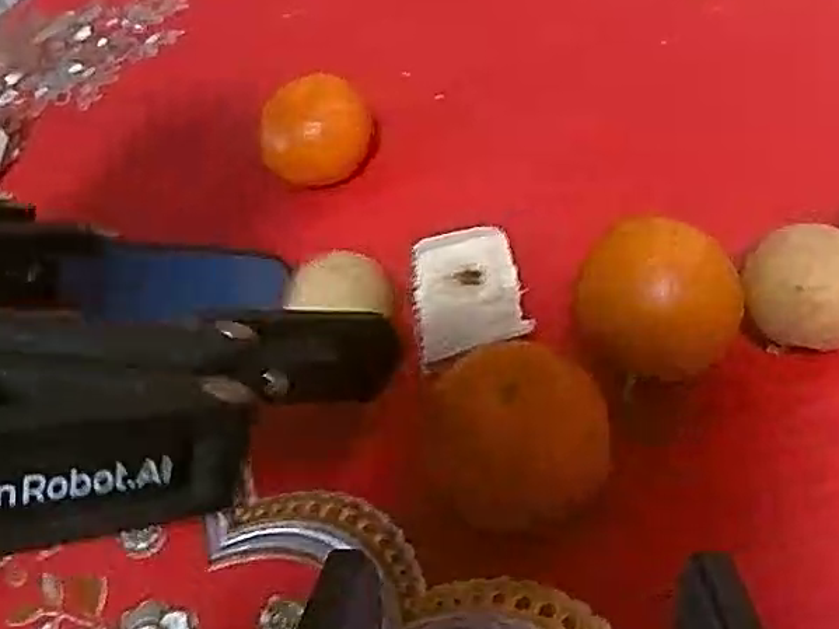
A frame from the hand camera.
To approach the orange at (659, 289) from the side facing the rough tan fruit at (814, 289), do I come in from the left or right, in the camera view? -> right
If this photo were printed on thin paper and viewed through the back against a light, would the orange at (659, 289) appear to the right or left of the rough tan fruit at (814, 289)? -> right
